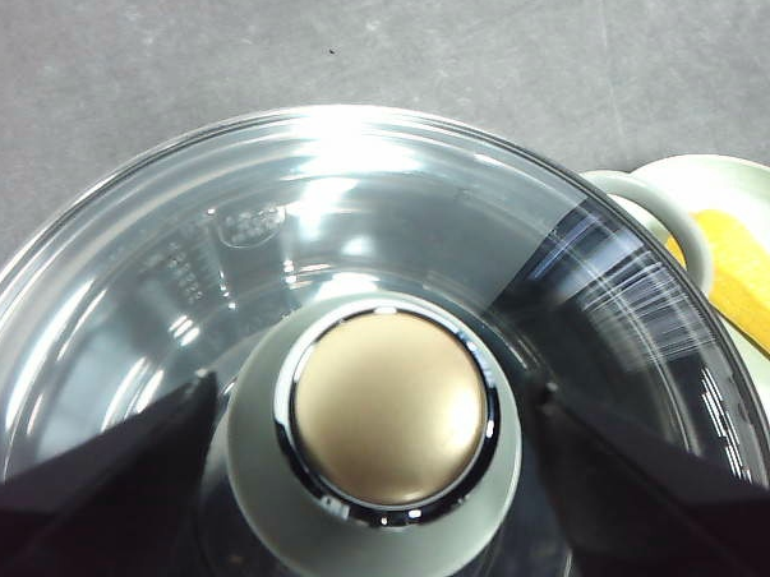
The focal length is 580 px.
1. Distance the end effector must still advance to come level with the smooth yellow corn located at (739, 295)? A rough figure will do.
Looks like 0.18m.
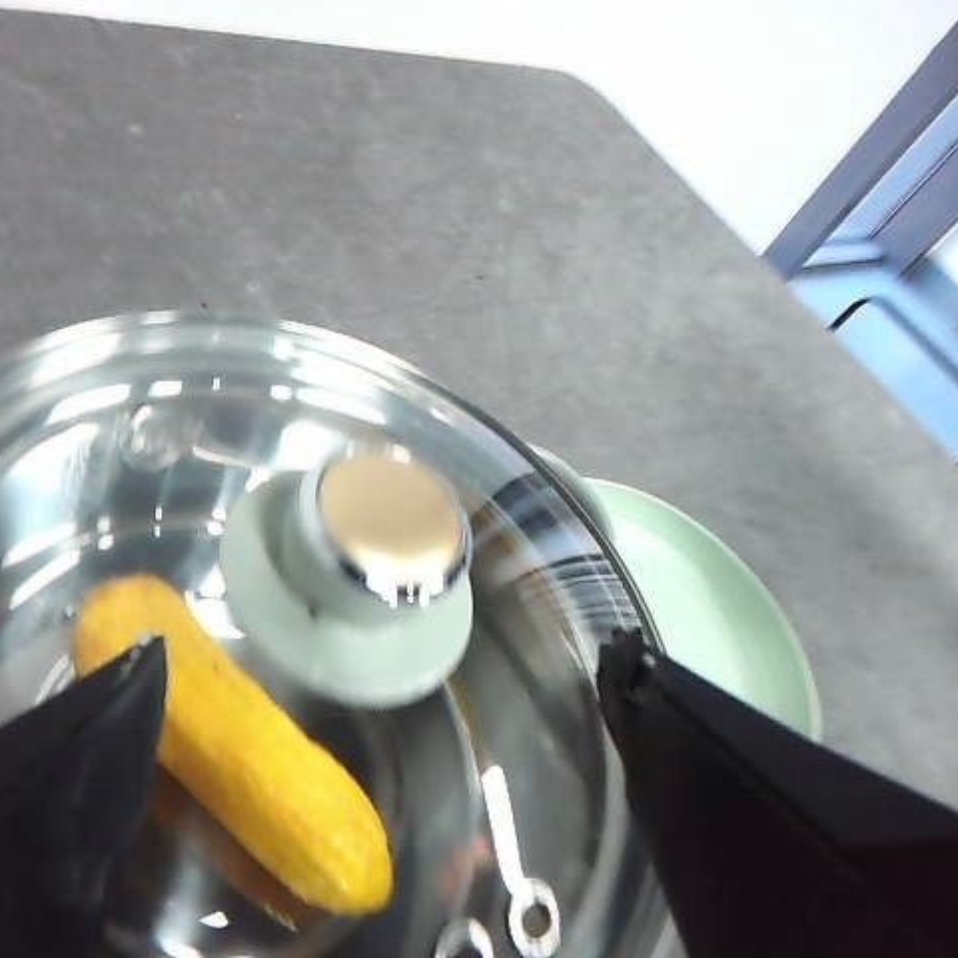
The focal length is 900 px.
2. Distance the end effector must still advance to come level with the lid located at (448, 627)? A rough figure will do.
Looks like 0.09m.
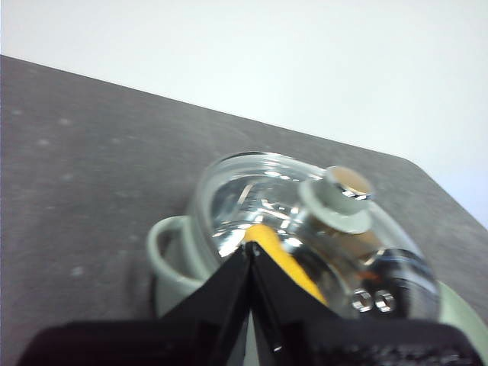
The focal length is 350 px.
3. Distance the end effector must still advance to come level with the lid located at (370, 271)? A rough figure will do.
Looks like 0.18m.
